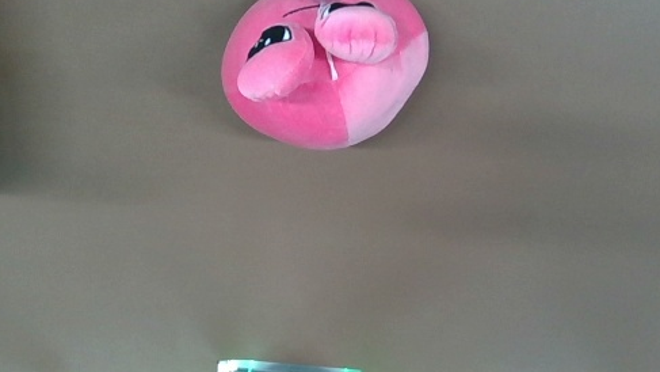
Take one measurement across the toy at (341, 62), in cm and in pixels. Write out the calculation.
Physical span ~ 17.5 cm
Edge pixels: (222, 62), (426, 62)
Span in pixels = 426 - 222 = 204 px
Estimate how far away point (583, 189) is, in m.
0.601
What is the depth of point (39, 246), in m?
0.621
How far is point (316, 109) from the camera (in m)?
0.407
